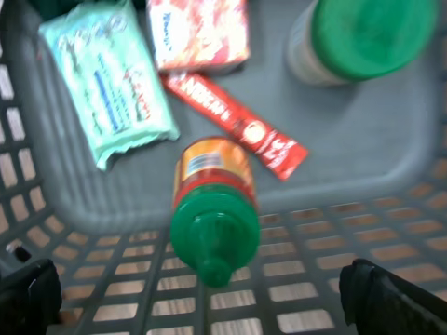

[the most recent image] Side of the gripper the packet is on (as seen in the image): left
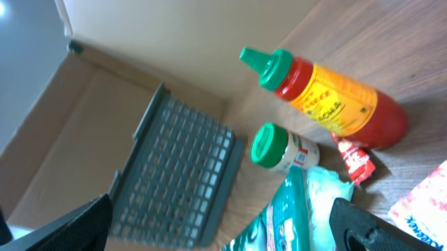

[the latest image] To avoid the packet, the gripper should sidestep left.
